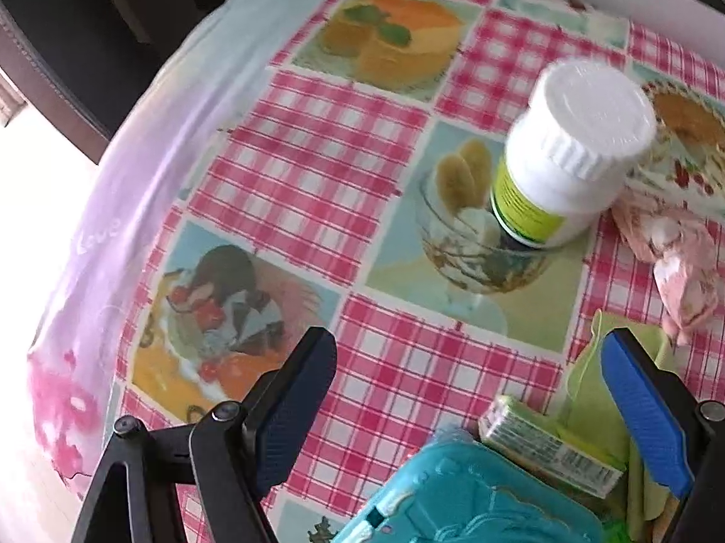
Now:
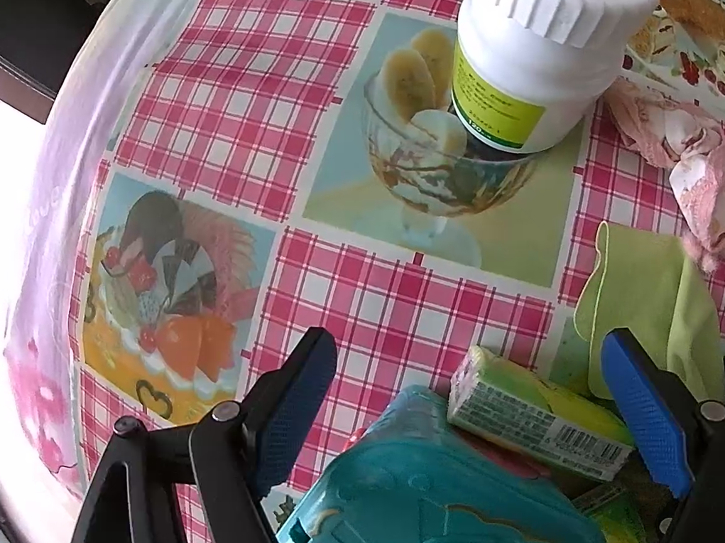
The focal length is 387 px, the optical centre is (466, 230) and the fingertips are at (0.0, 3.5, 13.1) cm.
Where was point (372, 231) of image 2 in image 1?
[422, 302]
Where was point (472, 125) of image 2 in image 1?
[507, 225]
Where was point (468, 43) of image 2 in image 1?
[513, 166]
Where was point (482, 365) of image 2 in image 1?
[509, 403]
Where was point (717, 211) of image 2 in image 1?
[687, 298]
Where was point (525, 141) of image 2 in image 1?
[547, 240]
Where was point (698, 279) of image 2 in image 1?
[673, 351]
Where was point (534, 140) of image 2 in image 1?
[555, 239]
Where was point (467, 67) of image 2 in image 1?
[510, 183]
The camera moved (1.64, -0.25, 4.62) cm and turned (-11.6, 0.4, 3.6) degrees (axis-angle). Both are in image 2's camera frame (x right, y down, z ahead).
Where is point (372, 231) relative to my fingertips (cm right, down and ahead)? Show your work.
Same point in image 1: (422, 302)
Lens distortion: small
Corrected for the turn = (422, 302) rotated by (11.6, -0.4, -3.6) degrees = (422, 226)
Disparity in x = 422 - 372 = 50 px
Pixels from centre = 422 - 466 = -44 px
Depth = (focal length * move right - pixels from centre * move ahead) / disparity = (387 * 1.64 - (-44) * 4.62) / 50 = (634.68 - (-203.28)) / 50 = 837.96 / 50 = 16.8 cm
Right of the camera = (x - centre x) * depth / focal length = (372 - 466) * 16.8 / 387 = -4.1 cm
Down from the camera = (y - centre y) * depth / focal length = (231 - 230) * 16.8 / 387 = 0.0 cm
From the fingertips = (right, down, depth) - fingertips = (-4.1, 0.0, 16.8) - (0.0, 3.5, 13.1) = (-4.1, -3.5, 3.7) cm
If I closed now, would that point be between the fingertips? no
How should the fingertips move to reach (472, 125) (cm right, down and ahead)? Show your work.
Same point in image 1: (507, 225)
Lens distortion: small
Corrected for the turn = (507, 225) rotated by (11.6, -0.4, -3.6) degrees = (502, 143)
Disparity in x = 502 - 472 = 30 px
Pixels from centre = 502 - 466 = 36 px
Depth = (focal length * move right - pixels from centre * move ahead) / disparity = (387 * 1.64 - 36 * 4.62) / 30 = (634.68 - 166.32) / 30 = 468.36 / 30 = 15.6 cm
Right of the camera = (x - centre x) * depth / focal length = (472 - 466) * 15.6 / 387 = 0.2 cm
Down from the camera = (y - centre y) * depth / focal length = (125 - 230) * 15.6 / 387 = -4.2 cm
From the fingertips = (right, down, depth) - fingertips = (0.2, -4.2, 15.6) - (0.0, 3.5, 13.1) = (0.2, -7.7, 2.5) cm
If I closed now, would that point be between the fingertips? no
